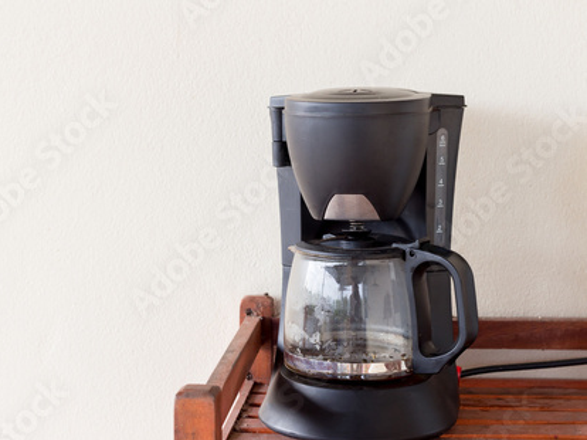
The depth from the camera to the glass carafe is 1.10 meters.
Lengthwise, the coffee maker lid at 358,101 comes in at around 0.11 meters.
